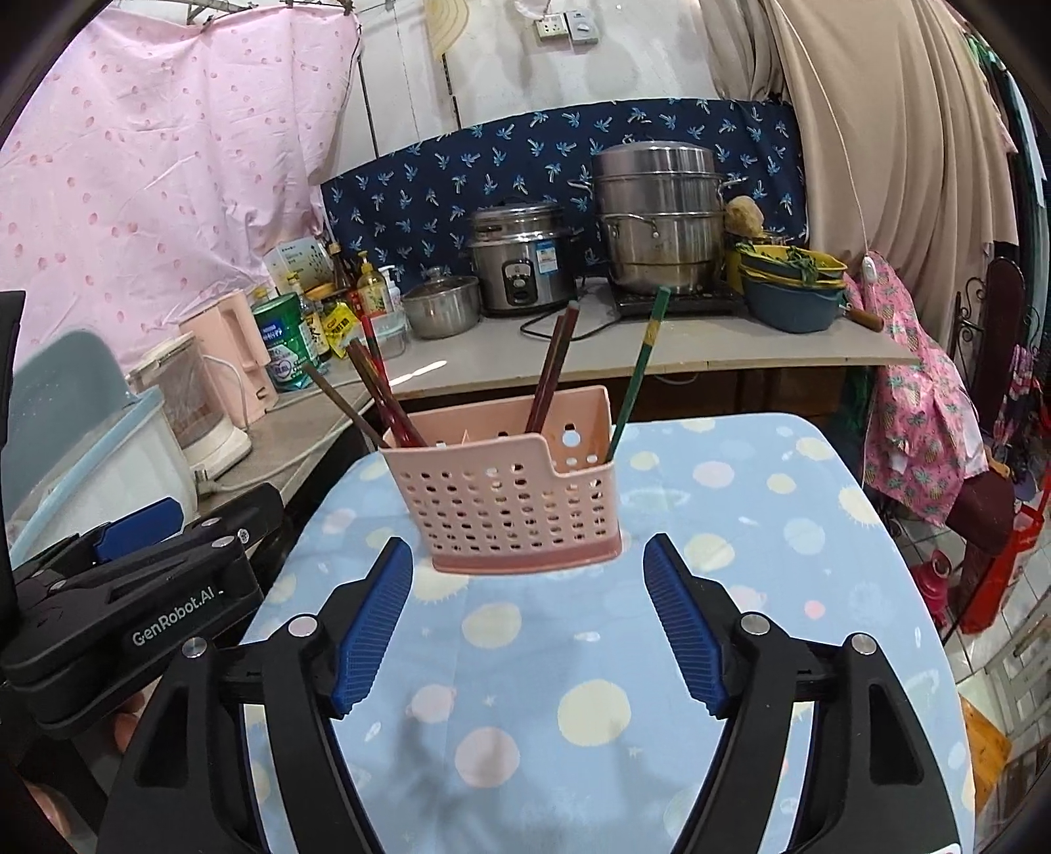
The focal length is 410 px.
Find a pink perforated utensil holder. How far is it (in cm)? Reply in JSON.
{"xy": [501, 502], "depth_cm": 32.6}
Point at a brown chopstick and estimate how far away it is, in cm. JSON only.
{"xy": [374, 437], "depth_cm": 31.1}
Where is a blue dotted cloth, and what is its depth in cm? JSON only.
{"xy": [531, 716], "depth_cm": 24.8}
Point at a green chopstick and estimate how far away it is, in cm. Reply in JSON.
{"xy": [665, 292], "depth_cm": 23.0}
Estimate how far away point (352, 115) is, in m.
0.92
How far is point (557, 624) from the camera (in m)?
0.31
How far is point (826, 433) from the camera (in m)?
0.78
